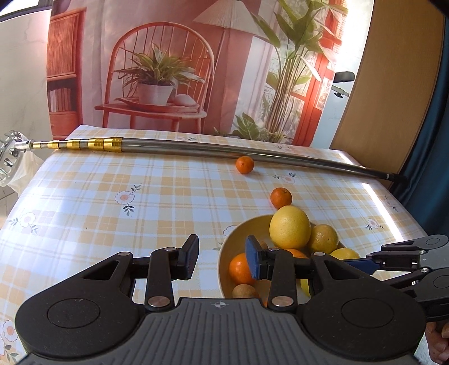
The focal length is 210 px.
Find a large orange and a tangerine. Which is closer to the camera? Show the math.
Large orange: at (239, 269), depth ~ 20.3 cm
Tangerine: at (244, 164), depth ~ 39.9 cm
Compare the depths: 20.3 < 39.9
Answer: large orange
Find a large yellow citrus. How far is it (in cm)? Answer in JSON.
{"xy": [289, 225], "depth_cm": 24.1}
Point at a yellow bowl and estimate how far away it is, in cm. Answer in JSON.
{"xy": [258, 226], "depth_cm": 27.4}
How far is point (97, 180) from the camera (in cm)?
31.3
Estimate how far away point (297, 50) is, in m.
0.648
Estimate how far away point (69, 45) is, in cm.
50.9
